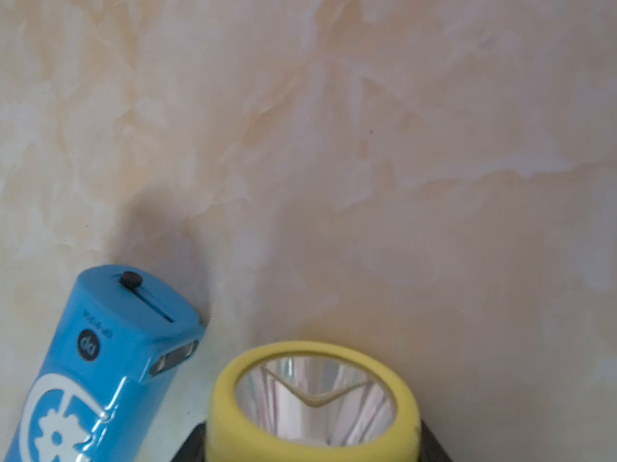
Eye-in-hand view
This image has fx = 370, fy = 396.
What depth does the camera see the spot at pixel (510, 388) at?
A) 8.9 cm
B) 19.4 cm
A
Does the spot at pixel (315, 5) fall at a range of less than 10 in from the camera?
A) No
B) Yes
B
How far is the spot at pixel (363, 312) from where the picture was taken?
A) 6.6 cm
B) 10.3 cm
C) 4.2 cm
B
